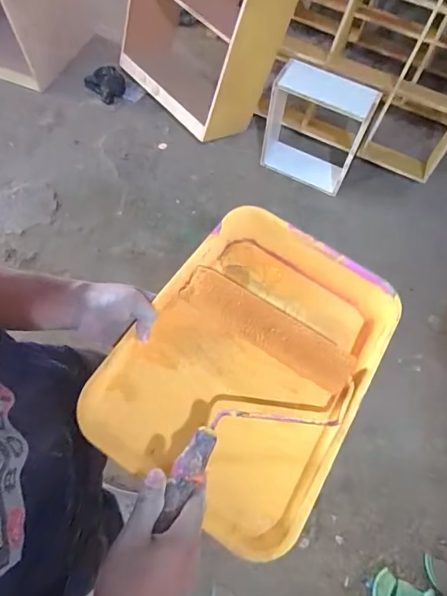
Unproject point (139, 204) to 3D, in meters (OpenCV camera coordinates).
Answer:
(-0.394, -0.441, 1.893)

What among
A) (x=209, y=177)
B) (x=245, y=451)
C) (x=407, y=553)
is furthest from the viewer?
(x=209, y=177)

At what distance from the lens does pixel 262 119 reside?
6.340 ft

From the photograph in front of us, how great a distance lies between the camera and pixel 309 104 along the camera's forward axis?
199.8 centimetres

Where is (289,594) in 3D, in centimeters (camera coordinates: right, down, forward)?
(20.0, 88.2, 129.9)

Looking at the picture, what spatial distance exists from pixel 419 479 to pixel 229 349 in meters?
1.271

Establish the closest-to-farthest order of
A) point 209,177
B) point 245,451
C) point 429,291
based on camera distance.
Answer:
point 245,451 → point 429,291 → point 209,177

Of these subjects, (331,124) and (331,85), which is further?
(331,124)

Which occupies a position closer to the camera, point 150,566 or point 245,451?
point 150,566

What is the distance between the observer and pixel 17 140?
2.012m

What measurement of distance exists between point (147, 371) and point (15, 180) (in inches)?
70.33

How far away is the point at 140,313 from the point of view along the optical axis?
0.515 meters

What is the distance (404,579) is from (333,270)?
4.047ft

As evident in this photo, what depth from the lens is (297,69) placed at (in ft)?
5.054

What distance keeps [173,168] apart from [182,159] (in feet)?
0.205

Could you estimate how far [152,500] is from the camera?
0.398 m

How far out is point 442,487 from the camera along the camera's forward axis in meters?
1.460

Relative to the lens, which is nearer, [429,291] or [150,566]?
[150,566]

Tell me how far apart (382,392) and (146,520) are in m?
1.390

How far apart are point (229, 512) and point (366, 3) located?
2.275 m

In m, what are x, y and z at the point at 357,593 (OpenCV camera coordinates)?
(0.404, 0.884, 1.303)

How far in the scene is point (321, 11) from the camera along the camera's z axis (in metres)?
2.076

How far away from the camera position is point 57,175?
1966 mm
